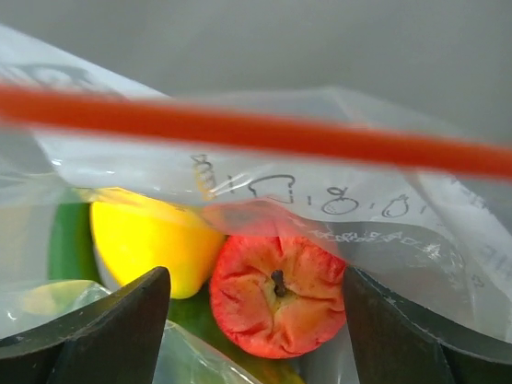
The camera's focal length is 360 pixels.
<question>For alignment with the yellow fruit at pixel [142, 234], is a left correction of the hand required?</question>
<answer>Yes</answer>
